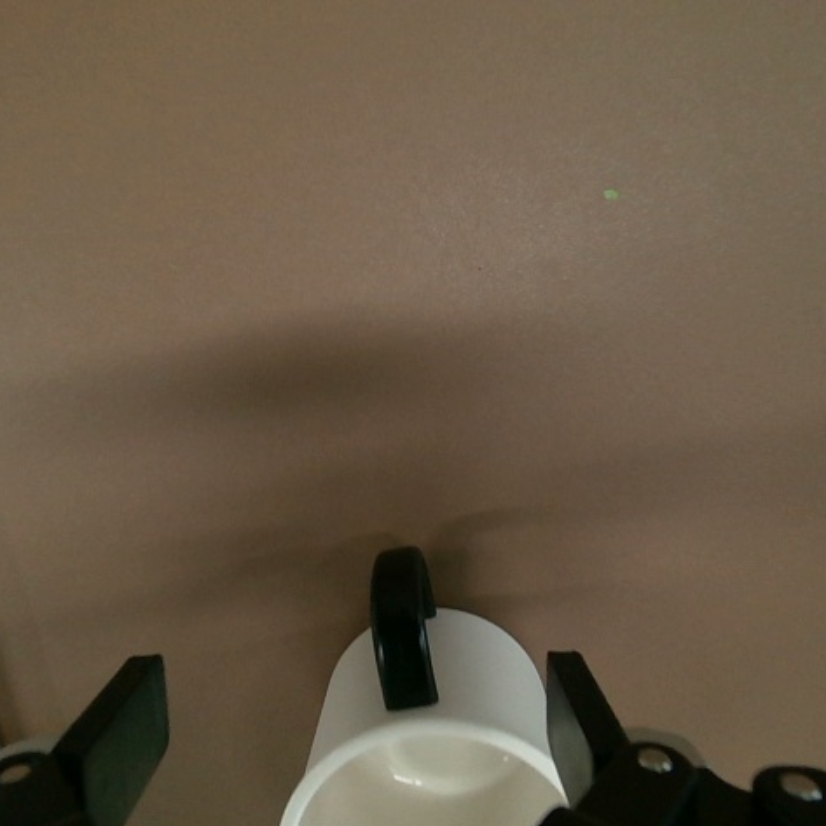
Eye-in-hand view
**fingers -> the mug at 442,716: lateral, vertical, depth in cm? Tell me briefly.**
Go 2.3 centimetres right, 2.9 centimetres down and 2.7 centimetres forward.

